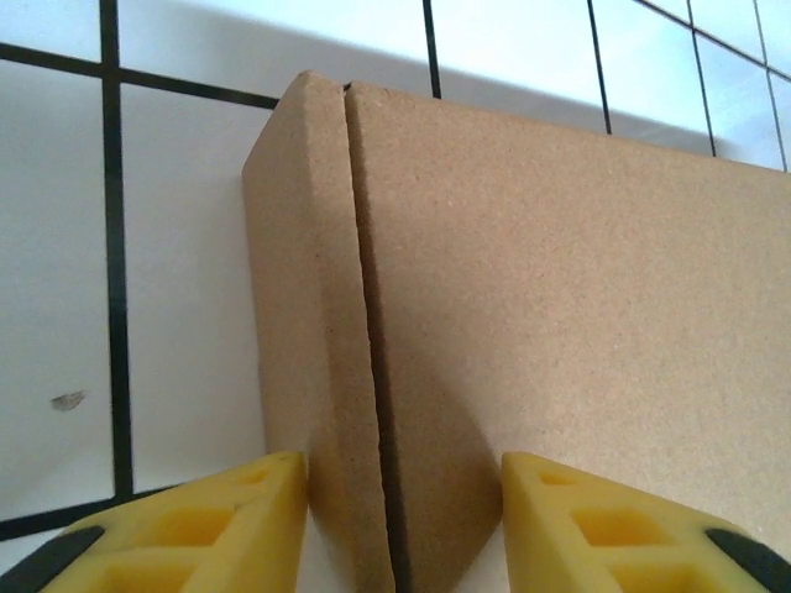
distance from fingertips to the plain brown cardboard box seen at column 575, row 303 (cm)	5.7
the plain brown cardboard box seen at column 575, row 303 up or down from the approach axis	up
